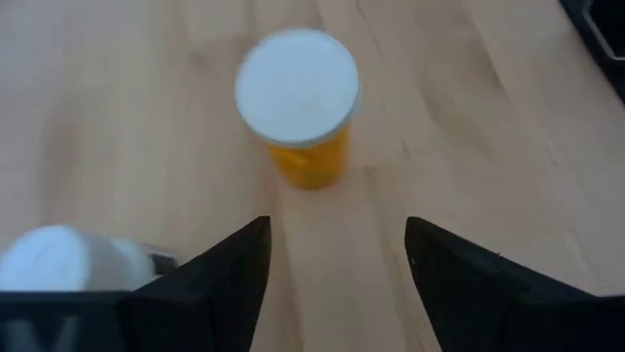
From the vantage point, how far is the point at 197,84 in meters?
0.209

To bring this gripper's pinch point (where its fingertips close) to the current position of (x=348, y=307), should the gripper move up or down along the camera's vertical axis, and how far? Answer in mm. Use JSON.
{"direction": "down", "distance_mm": 44}

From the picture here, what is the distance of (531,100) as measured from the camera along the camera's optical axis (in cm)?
18.8

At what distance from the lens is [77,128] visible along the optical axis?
0.202 meters

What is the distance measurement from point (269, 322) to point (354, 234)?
0.202 ft

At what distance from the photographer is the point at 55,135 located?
202 millimetres

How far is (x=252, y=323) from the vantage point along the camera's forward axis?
0.085m

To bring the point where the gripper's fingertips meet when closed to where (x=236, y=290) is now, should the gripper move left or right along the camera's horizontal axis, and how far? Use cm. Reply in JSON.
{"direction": "left", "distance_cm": 2.8}

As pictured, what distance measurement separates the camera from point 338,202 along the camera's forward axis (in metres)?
0.174

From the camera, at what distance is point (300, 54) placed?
11.7 cm

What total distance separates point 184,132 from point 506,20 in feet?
0.739

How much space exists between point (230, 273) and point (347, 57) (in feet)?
0.280

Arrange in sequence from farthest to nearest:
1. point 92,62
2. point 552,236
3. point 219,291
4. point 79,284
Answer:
point 92,62 → point 552,236 → point 79,284 → point 219,291

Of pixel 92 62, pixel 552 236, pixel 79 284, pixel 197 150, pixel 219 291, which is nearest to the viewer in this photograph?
pixel 219 291

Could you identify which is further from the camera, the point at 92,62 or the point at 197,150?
the point at 92,62

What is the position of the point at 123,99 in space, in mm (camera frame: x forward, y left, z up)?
(208, 127, 53)

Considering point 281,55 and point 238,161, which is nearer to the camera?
point 281,55

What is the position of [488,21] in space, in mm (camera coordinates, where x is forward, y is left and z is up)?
(211, -118, 107)

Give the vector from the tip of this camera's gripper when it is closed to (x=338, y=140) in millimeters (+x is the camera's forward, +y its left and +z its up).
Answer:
(15, 1, 34)

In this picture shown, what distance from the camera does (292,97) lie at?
113 millimetres

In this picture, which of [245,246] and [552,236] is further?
[552,236]

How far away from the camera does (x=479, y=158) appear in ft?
0.582

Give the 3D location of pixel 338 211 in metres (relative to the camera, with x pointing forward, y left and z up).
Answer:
(0.173, -0.013, -0.018)

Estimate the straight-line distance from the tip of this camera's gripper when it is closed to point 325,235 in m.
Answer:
0.060

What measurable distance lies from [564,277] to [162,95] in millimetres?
252

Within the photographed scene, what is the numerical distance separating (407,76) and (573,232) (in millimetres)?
125

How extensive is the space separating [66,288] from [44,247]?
0.017 meters
